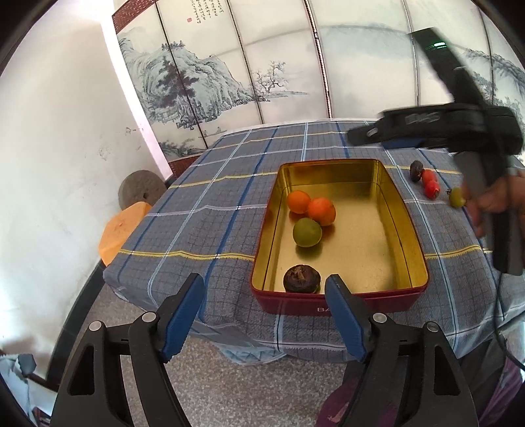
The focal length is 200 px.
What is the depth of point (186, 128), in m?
1.384
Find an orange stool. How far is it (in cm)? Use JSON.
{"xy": [121, 226], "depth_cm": 75.9}
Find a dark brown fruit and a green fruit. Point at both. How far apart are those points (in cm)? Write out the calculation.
Dark brown fruit: pixel (301, 279), depth ~ 19.7 cm
Green fruit: pixel (307, 233), depth ~ 24.0 cm
Difference across the image ~ 4.7 cm
Depth difference = 24.0 - 19.7 = 4.3 cm
Straight-line distance = sqrt(difference across the image**2 + depth difference**2) = sqrt(4.7**2 + 4.3**2) = 6.4 cm
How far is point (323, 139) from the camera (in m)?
0.501
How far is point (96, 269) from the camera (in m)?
1.127
